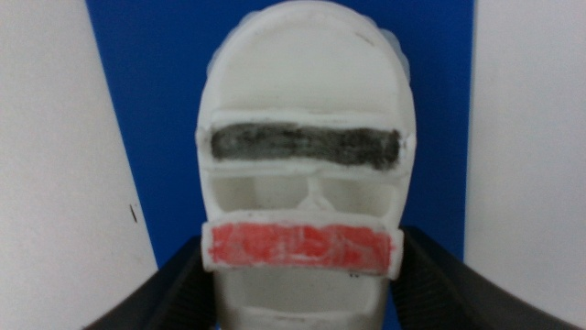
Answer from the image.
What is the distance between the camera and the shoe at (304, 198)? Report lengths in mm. ~103 millimeters.
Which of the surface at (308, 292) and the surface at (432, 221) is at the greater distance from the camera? The surface at (432, 221).
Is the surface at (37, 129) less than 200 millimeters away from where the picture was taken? Yes.
